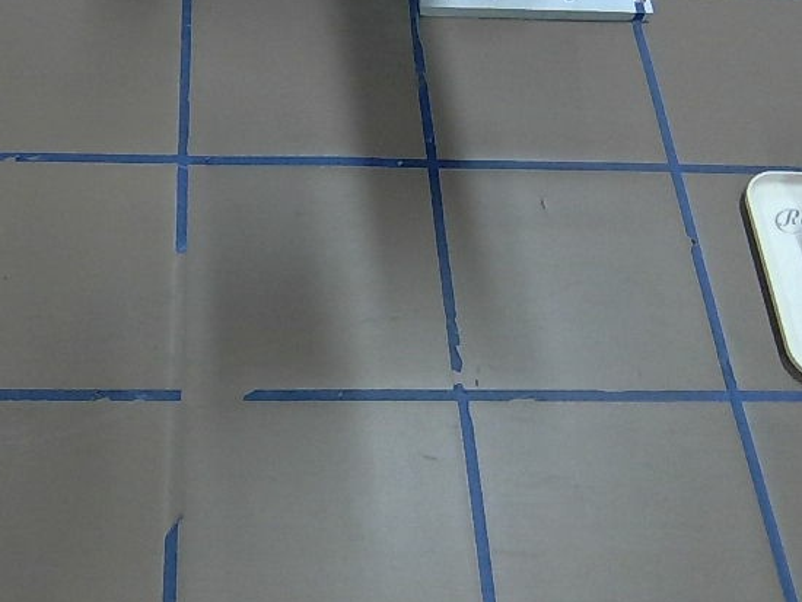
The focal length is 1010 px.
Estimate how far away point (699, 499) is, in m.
0.828
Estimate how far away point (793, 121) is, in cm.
102.8
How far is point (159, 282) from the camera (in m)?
0.903
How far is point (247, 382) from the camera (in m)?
0.863
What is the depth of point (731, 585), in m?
0.795
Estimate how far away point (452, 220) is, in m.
0.948
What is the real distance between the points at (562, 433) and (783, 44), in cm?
53.3
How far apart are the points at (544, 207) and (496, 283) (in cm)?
10.0
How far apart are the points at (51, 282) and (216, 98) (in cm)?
25.0
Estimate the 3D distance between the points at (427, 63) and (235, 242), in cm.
29.3
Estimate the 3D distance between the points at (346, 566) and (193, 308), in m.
0.255
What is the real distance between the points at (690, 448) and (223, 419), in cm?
39.3
